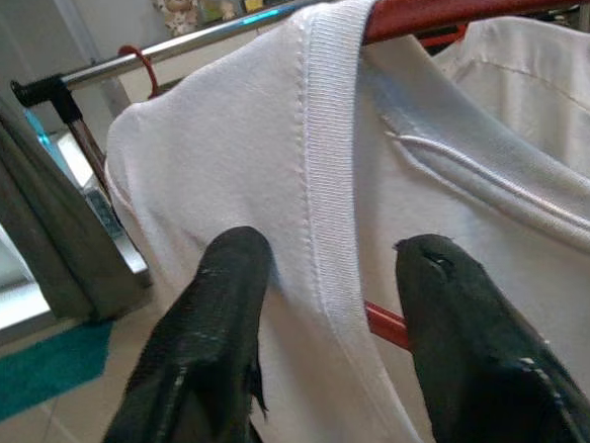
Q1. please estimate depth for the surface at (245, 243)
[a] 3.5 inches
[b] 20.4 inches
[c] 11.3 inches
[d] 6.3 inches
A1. a

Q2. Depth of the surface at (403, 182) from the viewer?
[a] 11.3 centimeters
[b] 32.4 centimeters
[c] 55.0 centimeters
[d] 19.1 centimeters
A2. a

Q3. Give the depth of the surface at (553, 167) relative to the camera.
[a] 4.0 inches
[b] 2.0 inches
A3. a

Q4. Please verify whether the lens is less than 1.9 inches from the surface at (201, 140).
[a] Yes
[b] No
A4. b

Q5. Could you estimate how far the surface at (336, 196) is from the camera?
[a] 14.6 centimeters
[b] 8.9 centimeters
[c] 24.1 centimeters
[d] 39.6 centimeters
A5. b

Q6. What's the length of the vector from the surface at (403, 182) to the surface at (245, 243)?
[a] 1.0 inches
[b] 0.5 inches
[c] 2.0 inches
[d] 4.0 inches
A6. c

